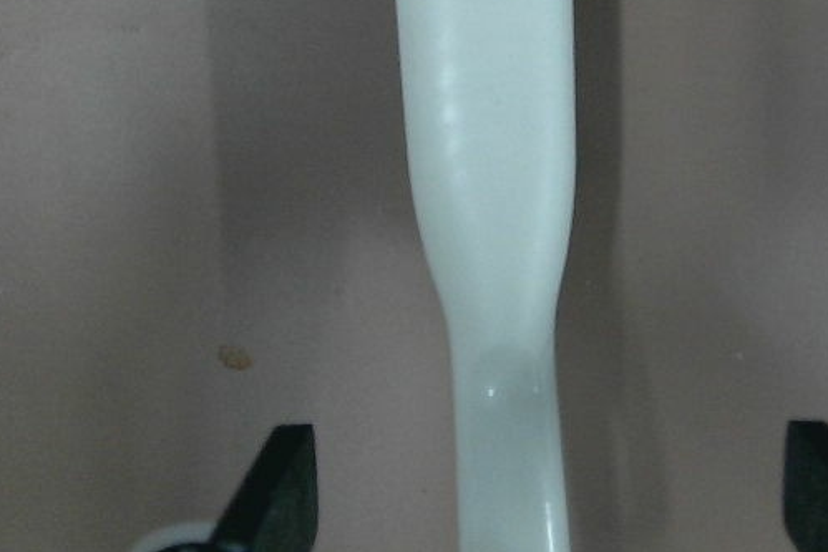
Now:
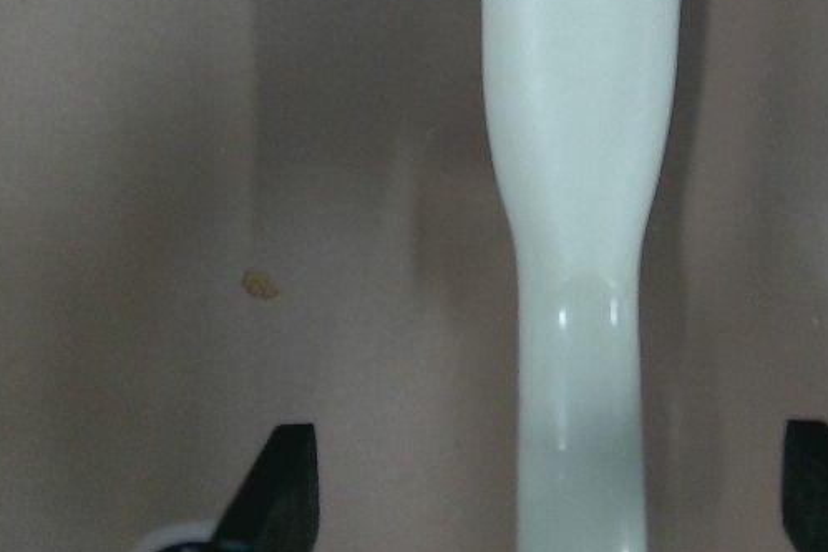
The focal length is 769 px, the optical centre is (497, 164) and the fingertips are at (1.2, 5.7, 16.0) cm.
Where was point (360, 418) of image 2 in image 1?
[334, 473]
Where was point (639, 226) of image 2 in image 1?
[551, 296]
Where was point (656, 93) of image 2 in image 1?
[558, 180]
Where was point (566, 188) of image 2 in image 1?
[486, 268]
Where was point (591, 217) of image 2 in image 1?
[510, 292]
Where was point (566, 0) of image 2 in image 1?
[473, 109]
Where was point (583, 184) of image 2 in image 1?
[500, 264]
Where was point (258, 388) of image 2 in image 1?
[239, 450]
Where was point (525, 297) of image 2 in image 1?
[457, 364]
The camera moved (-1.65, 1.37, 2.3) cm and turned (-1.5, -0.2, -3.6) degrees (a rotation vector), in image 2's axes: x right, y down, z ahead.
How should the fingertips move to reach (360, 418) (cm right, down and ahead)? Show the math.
In image 1: (334, 473)
Lens distortion: small
Without the rotation = (334, 473) rotated by (1.5, 0.2, 3.6) degrees = (320, 439)
Parallax in x = 320 − 360 = -40 px
Pixels from centre = 320 − 497 = -177 px
Depth = (focal length × move right − pixels from centre × move ahead) ÷ parallax = (769 × (-1.65) − (-177) × 2.3) ÷ (-40) = (-1268.85 − (-407.1)) ÷ (-40) = -861.75 ÷ (-40) = 21.5 cm
Right of the camera = (x − centre x) × depth ÷ focal length = (360 − 497) × 21.5 ÷ 769 = -3.8 cm
Down from the camera = (y − centre y) × depth ÷ focal length = (418 − 164) × 21.5 ÷ 769 = 7.1 cm
From the fingertips = (right, down, depth) − fingertips = (-3.8, 7.1, 21.5) − (1.2, 5.7, 16.0) = (-5.0, 1.4, 5.5) cm
Between the fingers? no
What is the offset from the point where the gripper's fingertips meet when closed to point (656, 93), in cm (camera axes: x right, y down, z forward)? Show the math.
In image 1: (558, 180)
Lens distortion: small
Without the rotation = (558, 180) rotated by (1.5, 0.2, 3.6) degrees = (560, 164)
Parallax in x = 560 − 656 = -96 px
Pixels from centre = 560 − 497 = 63 px
Depth = (focal length × move right − pixels from centre × move ahead) ÷ parallax = (769 × (-1.65) − 63 × 2.3) ÷ (-96) = (-1268.85 − 144.9) ÷ (-96) = -1413.75 ÷ (-96) = 14.7 cm
Right of the camera = (x − centre x) × depth ÷ focal length = (656 − 497) × 14.7 ÷ 769 = 3.0 cm
Down from the camera = (y − centre y) × depth ÷ focal length = (93 − 164) × 14.7 ÷ 769 = -1.4 cm
From the fingertips = (right, down, depth) − fingertips = (3.0, -1.4, 14.7) − (1.2, 5.7, 16.0) = (1.8, -7.1, -1.3) cm
Between the fingers? no
